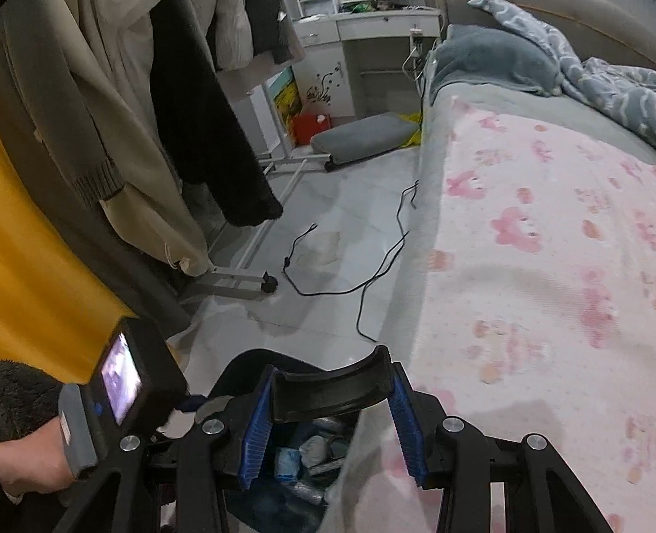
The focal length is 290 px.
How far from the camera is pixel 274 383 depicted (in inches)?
4.24

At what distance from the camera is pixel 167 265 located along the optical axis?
0.79m

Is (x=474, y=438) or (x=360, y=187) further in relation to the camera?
(x=360, y=187)

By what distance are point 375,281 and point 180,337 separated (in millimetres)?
599

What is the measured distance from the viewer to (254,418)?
78mm

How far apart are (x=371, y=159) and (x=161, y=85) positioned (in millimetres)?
978

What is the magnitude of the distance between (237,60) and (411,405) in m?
0.99

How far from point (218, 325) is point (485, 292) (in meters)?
0.74

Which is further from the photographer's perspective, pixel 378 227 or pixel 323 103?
pixel 323 103

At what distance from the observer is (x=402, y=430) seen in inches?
3.30

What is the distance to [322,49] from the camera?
45.88 inches

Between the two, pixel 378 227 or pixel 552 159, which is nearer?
pixel 552 159

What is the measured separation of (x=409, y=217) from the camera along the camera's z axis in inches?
36.31

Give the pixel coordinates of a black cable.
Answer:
(333,294)

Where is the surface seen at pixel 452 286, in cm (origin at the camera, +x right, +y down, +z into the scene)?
(9.7, 1.4, 21.3)

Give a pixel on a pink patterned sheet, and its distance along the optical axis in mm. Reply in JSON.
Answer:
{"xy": [547, 259], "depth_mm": 198}

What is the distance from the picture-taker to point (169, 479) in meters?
0.06

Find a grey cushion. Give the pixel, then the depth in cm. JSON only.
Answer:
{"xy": [362, 135], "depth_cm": 120.5}

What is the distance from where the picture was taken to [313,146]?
1281mm

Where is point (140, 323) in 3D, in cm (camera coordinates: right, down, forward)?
(-14.5, 4.1, 18.9)
